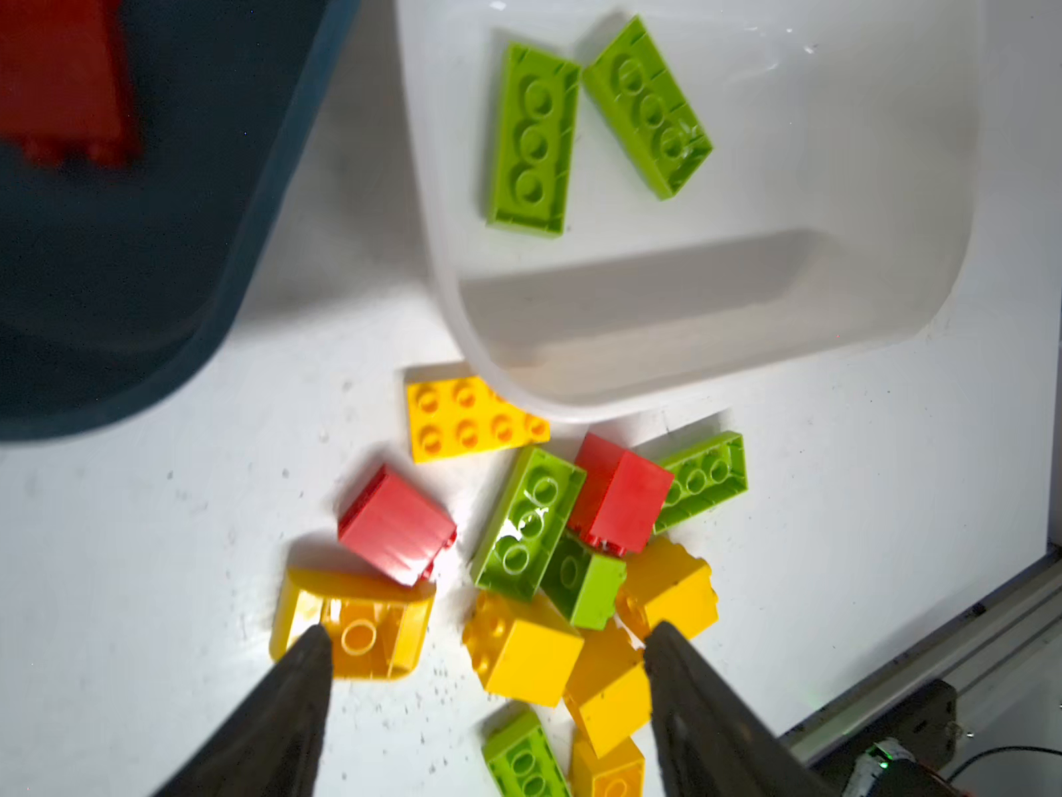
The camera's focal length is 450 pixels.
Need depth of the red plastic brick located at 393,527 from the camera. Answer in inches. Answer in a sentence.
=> From the viewpoint of this photo, the red plastic brick located at 393,527 is 7.2 inches away.
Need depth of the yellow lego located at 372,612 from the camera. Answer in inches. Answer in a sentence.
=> From the viewpoint of this photo, the yellow lego located at 372,612 is 7.1 inches away.
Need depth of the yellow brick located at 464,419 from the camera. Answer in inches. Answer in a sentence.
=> From the viewpoint of this photo, the yellow brick located at 464,419 is 7.6 inches away.
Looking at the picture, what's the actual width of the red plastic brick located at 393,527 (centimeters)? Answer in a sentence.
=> In reality, the red plastic brick located at 393,527 is 4.0 centimeters wide.
